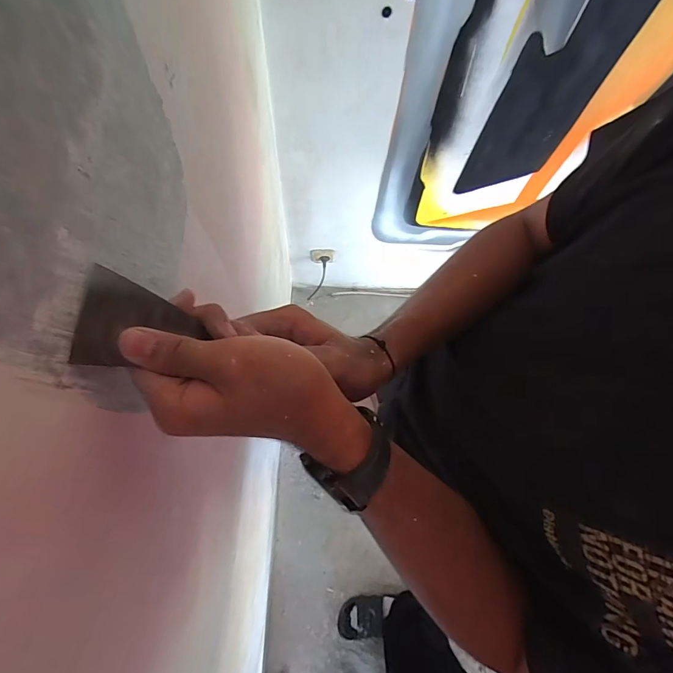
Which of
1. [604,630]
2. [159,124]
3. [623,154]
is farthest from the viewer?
[623,154]

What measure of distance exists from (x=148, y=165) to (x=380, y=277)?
52.61 inches

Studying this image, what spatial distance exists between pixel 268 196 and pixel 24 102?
0.777 m

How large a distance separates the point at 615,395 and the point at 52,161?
0.972 feet

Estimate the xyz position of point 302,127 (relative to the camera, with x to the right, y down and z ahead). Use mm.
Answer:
(-73, -453, 827)

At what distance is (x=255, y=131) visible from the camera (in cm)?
72.3

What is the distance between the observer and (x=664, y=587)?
0.183m

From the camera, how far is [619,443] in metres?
0.212

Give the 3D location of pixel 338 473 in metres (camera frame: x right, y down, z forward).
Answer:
(0.001, 0.083, 0.241)

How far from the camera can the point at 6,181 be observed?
0.137 m

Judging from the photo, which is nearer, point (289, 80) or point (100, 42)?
point (100, 42)

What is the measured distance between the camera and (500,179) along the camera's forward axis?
3.322 feet

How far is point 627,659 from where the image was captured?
0.205 metres

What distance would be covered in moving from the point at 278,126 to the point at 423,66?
30.9cm

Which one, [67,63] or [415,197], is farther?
[415,197]

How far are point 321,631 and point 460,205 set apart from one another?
1.413 metres

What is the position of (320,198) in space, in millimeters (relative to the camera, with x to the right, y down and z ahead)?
(-44, -389, 1080)

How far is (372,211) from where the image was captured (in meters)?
1.173

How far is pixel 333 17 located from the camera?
1.980 feet

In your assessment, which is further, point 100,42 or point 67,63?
point 100,42

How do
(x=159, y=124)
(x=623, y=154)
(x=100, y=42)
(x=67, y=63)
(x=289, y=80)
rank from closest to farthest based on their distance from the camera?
(x=67, y=63) → (x=100, y=42) → (x=159, y=124) → (x=623, y=154) → (x=289, y=80)

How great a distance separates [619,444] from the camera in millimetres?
212

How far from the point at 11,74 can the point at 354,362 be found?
0.231 meters
